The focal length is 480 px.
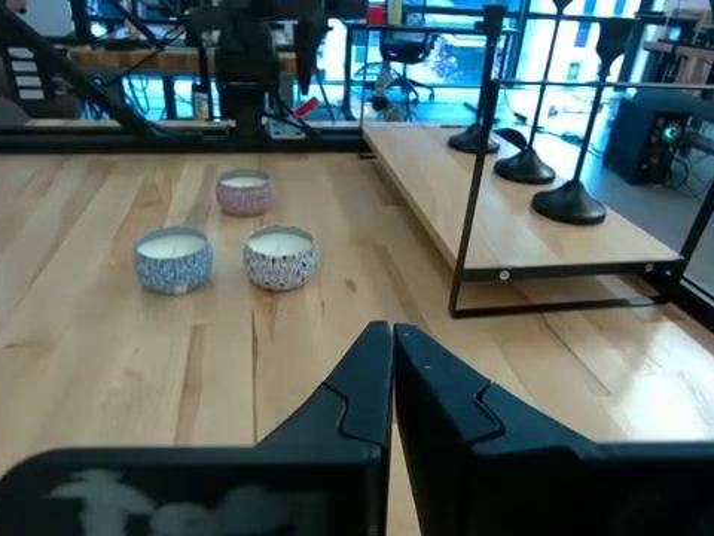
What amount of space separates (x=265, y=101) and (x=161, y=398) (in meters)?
0.523

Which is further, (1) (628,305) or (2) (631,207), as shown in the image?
(2) (631,207)

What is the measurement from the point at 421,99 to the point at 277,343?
4.787 meters

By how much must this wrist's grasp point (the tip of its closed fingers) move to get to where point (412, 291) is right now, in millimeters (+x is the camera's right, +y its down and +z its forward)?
(38, 1, 308)

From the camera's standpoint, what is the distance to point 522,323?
0.386 meters

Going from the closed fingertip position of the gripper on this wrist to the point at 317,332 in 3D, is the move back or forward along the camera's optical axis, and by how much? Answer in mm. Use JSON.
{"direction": "forward", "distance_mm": 251}

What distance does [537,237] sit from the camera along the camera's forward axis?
1.370 ft

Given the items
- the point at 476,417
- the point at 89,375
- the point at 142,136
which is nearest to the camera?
the point at 476,417

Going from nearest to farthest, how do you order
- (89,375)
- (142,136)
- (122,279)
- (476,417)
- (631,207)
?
(476,417)
(89,375)
(122,279)
(142,136)
(631,207)

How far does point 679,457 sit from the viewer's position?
0.113 feet

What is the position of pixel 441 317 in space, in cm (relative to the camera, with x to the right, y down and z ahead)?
(6.7, 4.0, 38.5)

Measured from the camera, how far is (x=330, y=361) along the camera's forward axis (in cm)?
33.3

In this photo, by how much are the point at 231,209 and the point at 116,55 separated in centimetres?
133.7

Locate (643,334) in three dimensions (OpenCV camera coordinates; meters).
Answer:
(0.228, 0.053, 0.383)

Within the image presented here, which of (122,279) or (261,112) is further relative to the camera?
(261,112)

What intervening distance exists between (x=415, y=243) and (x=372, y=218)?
0.231 feet

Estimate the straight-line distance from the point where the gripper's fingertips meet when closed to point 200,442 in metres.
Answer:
0.201

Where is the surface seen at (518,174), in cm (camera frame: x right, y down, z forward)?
(17.8, -10.2, 53.1)

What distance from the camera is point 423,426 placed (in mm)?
80

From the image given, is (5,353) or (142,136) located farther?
(142,136)

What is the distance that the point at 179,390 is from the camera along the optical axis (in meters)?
0.300

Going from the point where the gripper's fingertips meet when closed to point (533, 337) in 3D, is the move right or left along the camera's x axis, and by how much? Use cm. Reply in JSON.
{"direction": "right", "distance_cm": 12.5}

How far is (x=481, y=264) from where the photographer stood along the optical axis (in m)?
0.369

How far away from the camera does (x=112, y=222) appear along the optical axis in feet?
1.635

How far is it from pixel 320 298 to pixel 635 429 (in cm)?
23.9

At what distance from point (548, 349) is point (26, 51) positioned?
73.9cm

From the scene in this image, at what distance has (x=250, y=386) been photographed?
308 mm
